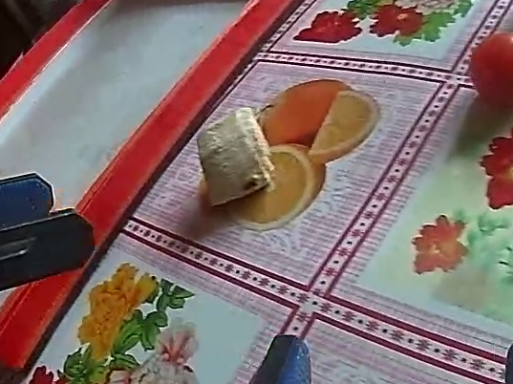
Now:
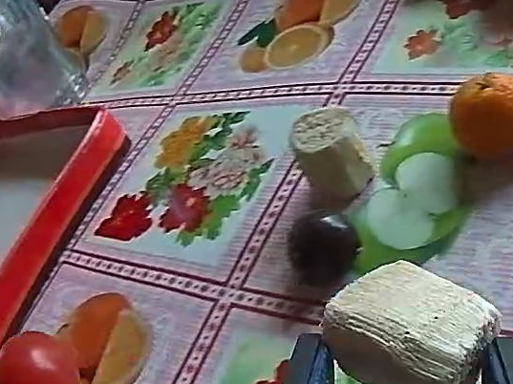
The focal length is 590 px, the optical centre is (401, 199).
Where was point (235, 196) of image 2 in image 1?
[449, 13]
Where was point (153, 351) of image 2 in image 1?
[381, 118]
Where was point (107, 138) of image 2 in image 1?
out of view
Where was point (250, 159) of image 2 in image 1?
out of view
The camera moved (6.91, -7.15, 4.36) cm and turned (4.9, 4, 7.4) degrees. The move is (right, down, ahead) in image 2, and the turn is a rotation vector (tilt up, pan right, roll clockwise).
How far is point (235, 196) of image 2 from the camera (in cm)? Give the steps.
Match in image 1: (449, 13)
Lens distortion: too large to triangulate
Depth ≈ 26.4 cm
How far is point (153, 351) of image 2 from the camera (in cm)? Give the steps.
Match in image 1: (381, 118)
Lens distortion: too large to triangulate
Depth ≈ 21.6 cm
